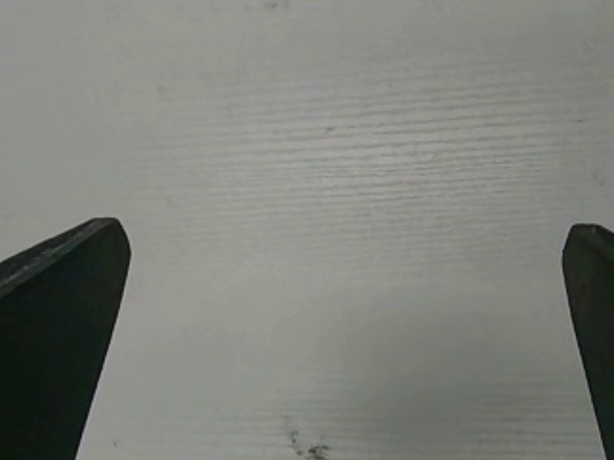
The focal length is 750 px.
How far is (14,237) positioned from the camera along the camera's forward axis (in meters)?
0.335

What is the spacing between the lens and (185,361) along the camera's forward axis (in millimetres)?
320

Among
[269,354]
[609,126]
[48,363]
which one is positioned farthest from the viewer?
[269,354]

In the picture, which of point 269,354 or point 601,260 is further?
point 269,354

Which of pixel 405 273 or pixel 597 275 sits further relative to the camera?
pixel 405 273

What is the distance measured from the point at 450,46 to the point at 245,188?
10.5cm

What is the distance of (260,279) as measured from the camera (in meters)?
0.315

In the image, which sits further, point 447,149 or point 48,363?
point 447,149

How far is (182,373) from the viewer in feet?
1.050

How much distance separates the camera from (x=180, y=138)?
1.058 ft

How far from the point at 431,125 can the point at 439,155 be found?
0.52 inches

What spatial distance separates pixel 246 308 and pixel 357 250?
51mm

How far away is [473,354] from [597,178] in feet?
0.282

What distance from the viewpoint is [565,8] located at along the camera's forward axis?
0.963 ft

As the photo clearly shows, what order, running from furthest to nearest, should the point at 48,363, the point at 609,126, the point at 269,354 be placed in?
the point at 269,354
the point at 609,126
the point at 48,363

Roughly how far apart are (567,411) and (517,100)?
0.409 feet

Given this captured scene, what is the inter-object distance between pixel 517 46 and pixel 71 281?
226 mm

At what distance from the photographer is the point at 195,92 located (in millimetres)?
322

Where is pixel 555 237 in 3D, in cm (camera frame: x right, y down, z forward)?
(10.0, 0.3, 29.2)

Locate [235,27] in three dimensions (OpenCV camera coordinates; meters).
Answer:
(-0.031, -0.088, 0.319)

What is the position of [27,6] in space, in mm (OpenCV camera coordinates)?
(-125, -101, 338)

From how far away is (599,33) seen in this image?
0.954 feet

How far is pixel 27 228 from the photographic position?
0.334m
